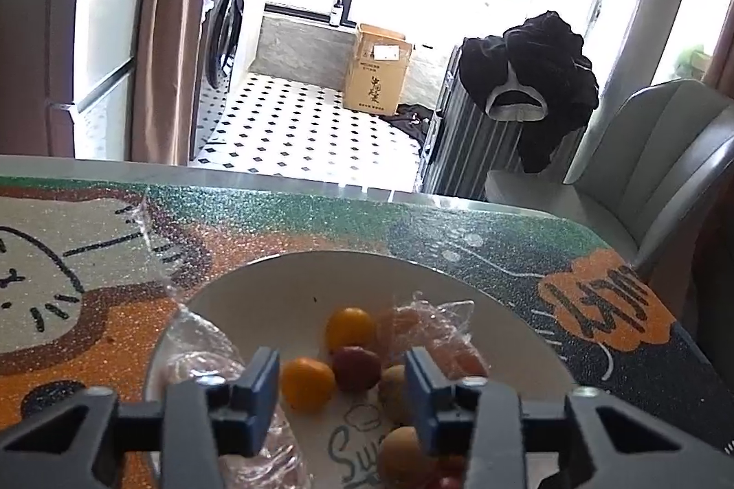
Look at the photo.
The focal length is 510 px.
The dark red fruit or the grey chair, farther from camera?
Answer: The grey chair.
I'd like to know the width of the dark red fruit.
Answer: About 0.9 in.
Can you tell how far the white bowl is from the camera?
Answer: About 9.9 in.
